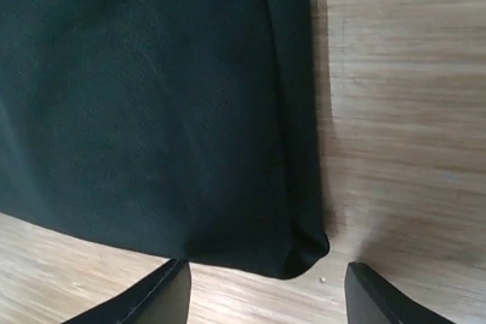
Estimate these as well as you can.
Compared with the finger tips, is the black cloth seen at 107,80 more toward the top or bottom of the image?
top

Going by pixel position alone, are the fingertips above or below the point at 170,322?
above

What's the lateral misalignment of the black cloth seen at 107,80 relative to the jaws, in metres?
left by 0.05

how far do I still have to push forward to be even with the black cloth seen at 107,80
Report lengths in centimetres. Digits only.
4

